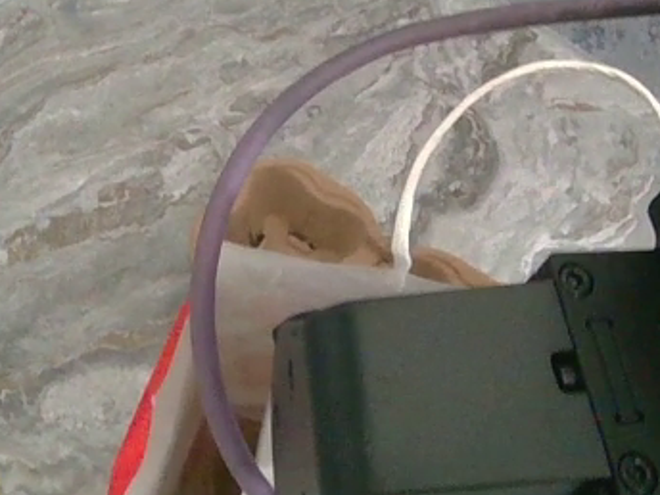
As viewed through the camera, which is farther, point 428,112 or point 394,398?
point 428,112

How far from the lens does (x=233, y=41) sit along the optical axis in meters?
0.653

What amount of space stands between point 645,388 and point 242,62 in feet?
1.809

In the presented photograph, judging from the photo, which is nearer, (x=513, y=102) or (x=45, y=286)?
(x=45, y=286)

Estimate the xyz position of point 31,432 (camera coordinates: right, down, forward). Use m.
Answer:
(-0.182, 0.112, 0.473)

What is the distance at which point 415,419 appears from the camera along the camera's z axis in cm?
13.3

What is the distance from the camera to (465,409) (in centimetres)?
13.5

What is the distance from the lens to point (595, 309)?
147 millimetres

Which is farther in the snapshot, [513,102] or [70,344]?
[513,102]

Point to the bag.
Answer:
(142, 490)

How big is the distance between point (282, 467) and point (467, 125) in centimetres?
51.4

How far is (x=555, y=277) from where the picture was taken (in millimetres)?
150

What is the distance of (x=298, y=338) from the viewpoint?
0.492 feet

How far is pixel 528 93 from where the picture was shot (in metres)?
0.674

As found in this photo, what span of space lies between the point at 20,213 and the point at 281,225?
19.0 centimetres

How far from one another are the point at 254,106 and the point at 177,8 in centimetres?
12.8

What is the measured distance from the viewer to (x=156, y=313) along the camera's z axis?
1.712 feet

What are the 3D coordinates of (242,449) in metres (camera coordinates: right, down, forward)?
(-0.024, 0.055, 0.211)
